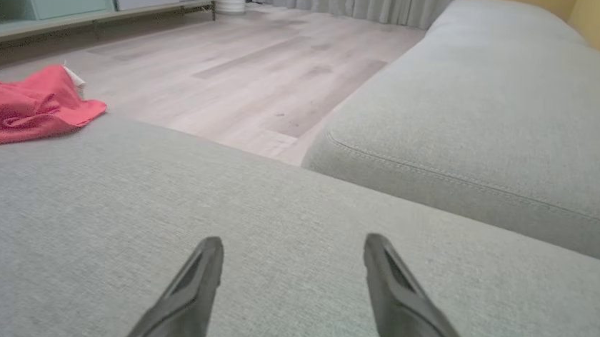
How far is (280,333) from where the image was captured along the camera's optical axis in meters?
0.16

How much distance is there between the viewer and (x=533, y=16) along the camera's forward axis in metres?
1.59

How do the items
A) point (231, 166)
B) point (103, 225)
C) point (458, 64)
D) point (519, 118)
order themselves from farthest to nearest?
point (458, 64), point (519, 118), point (231, 166), point (103, 225)

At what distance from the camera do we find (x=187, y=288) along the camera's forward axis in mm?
82

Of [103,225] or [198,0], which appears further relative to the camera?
[198,0]

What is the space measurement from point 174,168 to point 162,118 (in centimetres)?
107.2

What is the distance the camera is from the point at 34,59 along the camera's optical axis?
178.9cm

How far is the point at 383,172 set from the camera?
0.44 m

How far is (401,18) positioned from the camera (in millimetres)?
3335

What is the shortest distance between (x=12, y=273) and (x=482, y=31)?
4.000 ft

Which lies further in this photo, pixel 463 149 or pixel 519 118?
pixel 519 118

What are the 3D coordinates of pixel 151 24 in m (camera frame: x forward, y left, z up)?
(2.680, 1.088, 1.043)

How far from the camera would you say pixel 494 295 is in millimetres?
199

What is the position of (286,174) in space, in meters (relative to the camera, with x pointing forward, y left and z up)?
(0.314, 0.012, -0.006)

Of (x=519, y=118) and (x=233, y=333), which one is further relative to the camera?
(x=519, y=118)

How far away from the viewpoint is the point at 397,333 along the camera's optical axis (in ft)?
0.25

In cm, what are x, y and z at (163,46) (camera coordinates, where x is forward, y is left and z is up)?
(214.2, 79.8, 70.7)

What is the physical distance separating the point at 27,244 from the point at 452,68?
70.1 centimetres

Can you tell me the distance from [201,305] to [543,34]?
4.563 ft

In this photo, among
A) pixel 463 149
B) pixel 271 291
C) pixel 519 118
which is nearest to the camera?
pixel 271 291

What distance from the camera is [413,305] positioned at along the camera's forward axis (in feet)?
0.25

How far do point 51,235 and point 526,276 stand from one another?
11.86 inches

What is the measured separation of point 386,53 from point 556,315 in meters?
2.35
